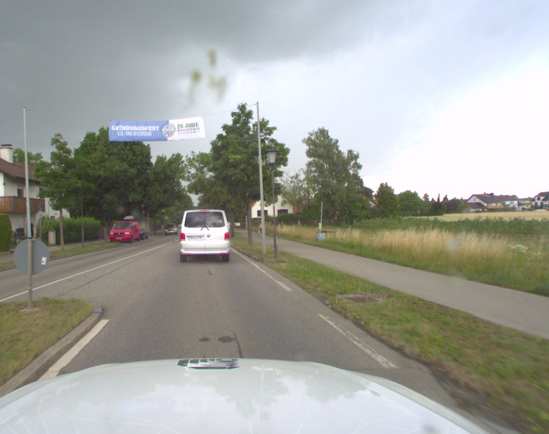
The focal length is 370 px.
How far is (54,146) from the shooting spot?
18.1 m

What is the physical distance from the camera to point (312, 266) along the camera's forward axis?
39.1 ft

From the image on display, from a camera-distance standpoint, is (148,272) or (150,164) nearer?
(148,272)

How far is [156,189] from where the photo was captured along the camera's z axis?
1705 inches

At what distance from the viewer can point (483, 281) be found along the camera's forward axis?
10.1 meters

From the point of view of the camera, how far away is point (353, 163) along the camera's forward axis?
64900 millimetres

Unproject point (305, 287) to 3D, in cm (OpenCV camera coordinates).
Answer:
(61, 155, 847)

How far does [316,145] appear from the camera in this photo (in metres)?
66.7

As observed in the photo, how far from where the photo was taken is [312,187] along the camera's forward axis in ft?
221

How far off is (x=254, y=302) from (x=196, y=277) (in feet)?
11.9

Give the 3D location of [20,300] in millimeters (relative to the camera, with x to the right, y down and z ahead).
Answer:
(-4798, 1570, 6141)

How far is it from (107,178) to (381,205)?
2127 inches

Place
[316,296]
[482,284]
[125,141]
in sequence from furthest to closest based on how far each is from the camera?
[125,141], [482,284], [316,296]

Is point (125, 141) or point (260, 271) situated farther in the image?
point (125, 141)

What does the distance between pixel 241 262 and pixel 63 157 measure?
13.2 meters

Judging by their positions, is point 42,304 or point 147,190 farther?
point 147,190

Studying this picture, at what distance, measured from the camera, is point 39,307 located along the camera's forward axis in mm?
5328

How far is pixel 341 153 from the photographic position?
216 ft

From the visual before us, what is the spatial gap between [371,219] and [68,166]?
154ft

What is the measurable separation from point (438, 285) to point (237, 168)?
13.7 metres

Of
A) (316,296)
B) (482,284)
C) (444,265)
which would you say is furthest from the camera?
(444,265)

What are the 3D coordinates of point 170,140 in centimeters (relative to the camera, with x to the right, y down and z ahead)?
(-484, -346, 1626)

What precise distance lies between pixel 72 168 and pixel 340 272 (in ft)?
57.8
